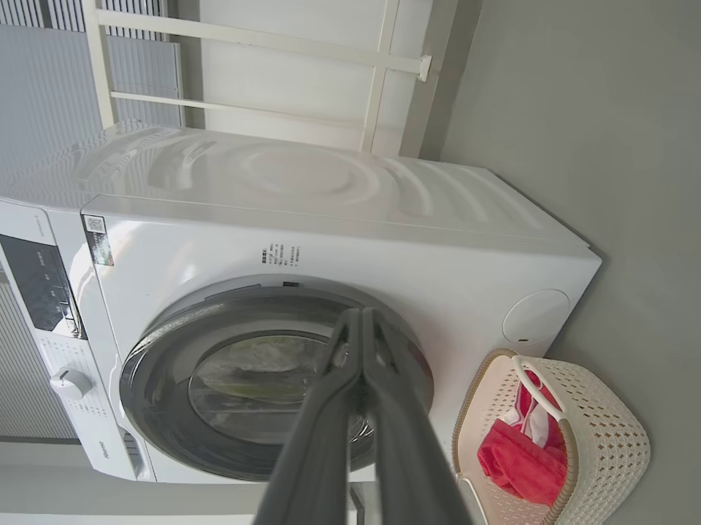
The nearer to the camera, of the point at (x=513, y=47) and the point at (x=517, y=224), is the point at (x=517, y=224).
The nearer to the camera, of the point at (x=475, y=117) and the point at (x=419, y=81), is the point at (x=475, y=117).
The nearer to the camera, of the point at (x=536, y=243) and the point at (x=189, y=147), is the point at (x=536, y=243).
The point at (x=537, y=92) lies at roughly 660 mm from the camera.
